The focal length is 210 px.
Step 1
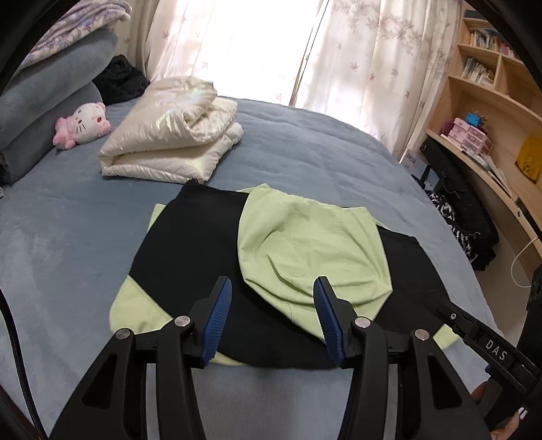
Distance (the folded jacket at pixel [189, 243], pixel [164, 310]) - 4 in
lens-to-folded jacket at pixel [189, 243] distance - 11 in
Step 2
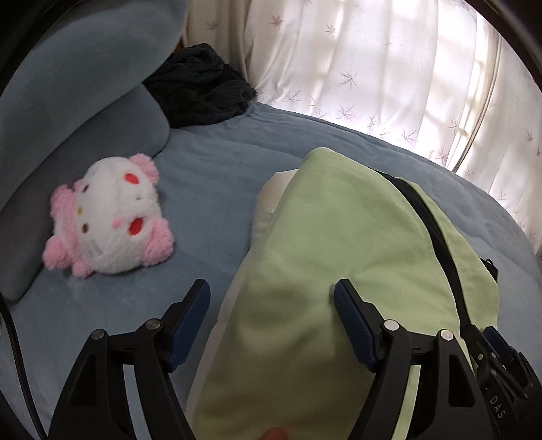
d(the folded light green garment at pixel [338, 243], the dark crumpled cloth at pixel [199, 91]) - 28 in
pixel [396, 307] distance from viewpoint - 4 in
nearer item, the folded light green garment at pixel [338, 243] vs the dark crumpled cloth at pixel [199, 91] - the folded light green garment
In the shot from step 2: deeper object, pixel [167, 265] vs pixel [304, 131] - pixel [304, 131]
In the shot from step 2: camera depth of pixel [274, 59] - 26 in
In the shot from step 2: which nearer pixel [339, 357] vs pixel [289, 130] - pixel [339, 357]
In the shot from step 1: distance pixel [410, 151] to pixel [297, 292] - 57 in
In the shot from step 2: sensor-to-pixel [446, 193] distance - 19 in
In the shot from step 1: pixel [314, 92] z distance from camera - 44 in
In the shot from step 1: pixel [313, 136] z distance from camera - 31 in
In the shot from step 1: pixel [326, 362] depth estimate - 8 in
